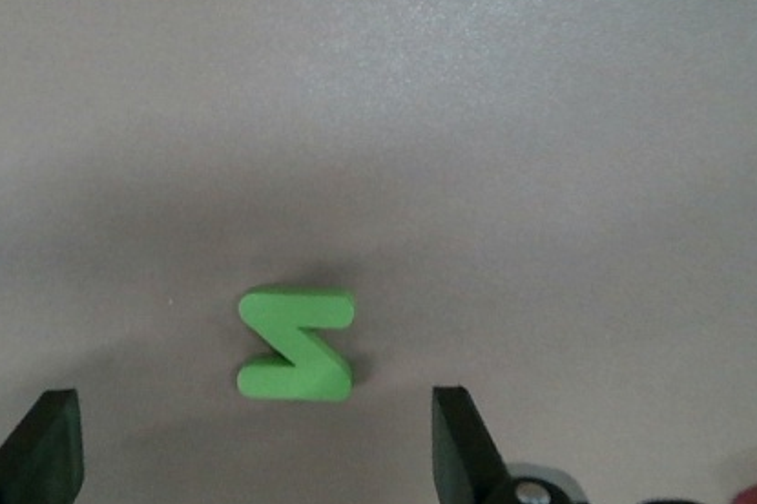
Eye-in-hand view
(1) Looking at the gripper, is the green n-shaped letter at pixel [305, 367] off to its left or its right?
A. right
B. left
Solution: A
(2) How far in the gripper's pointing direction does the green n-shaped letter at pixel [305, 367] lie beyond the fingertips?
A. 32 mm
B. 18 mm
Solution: A
